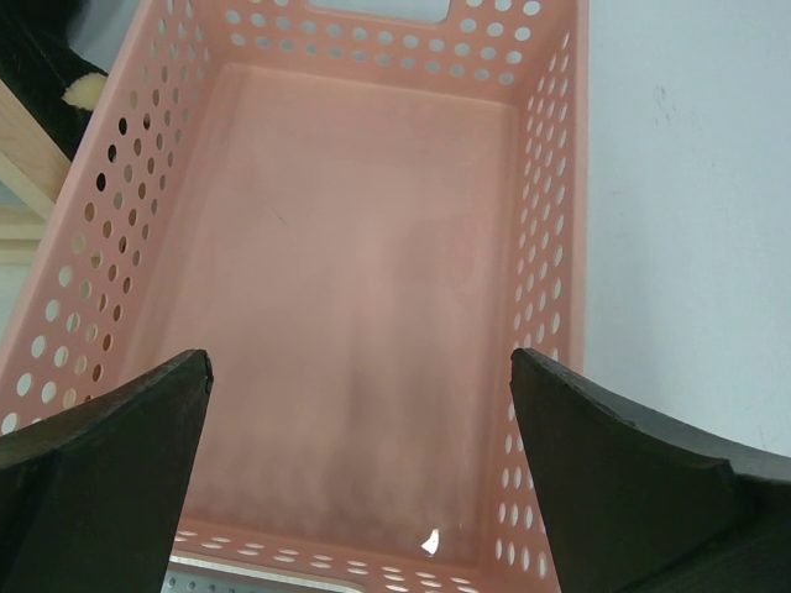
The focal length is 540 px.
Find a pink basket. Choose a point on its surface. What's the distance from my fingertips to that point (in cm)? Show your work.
Where the fingertips would meet: at (357, 358), depth ~ 15.0 cm
Pink basket: at (317, 225), depth ~ 30.0 cm
Forward = object depth - fingertip depth = 30.0 - 15.0 = 15.0 cm
Right of the fingertips ~ -2.4 cm
Down from the fingertips ~ -5.8 cm
Total distance = sqrt(forward**2 + right**2 + down**2) = sqrt(15.0**2 + (-2.4)**2 + (-5.8)**2) = 16.3 cm
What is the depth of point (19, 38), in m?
0.254
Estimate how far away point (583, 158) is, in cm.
22.5
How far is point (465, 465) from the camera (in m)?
0.258
